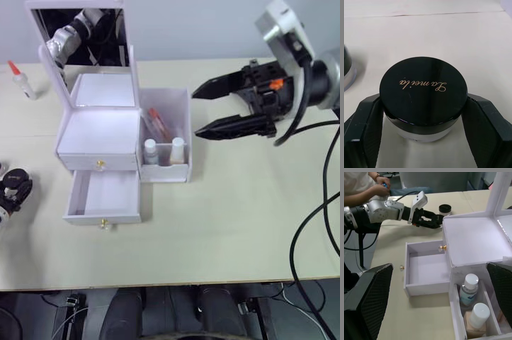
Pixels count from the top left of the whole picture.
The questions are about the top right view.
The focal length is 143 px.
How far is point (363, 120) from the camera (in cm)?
6.4
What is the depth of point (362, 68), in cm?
14.7
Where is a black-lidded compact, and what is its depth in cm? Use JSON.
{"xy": [423, 97], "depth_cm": 8.0}
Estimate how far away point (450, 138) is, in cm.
9.6
